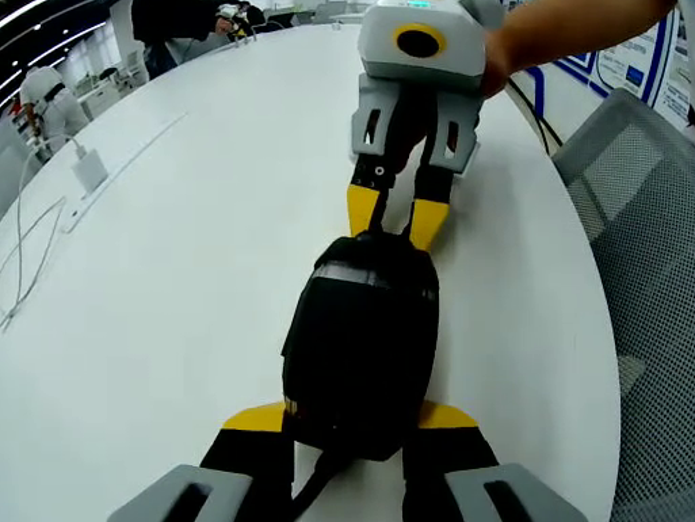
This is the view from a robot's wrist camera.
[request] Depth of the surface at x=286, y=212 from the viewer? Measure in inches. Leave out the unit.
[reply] 8.9
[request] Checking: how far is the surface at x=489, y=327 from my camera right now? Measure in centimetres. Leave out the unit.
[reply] 16.0
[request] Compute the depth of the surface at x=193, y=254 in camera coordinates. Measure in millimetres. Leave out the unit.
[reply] 202
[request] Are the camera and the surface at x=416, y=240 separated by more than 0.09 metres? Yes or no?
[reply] yes
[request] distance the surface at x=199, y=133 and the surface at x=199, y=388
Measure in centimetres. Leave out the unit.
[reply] 34.6
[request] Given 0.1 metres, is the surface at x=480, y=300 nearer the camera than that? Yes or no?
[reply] no
